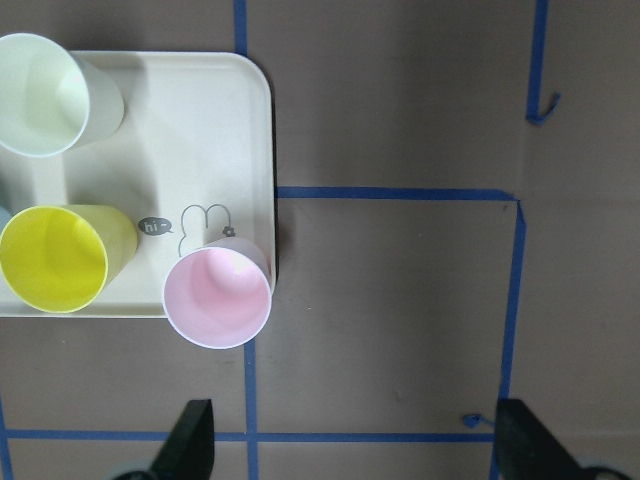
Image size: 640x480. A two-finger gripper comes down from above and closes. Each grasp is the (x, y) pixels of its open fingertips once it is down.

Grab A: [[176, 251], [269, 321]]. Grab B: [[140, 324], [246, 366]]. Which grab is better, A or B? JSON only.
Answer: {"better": "A", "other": "misses"}

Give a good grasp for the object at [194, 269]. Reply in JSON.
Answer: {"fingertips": [[172, 256], [275, 314]]}

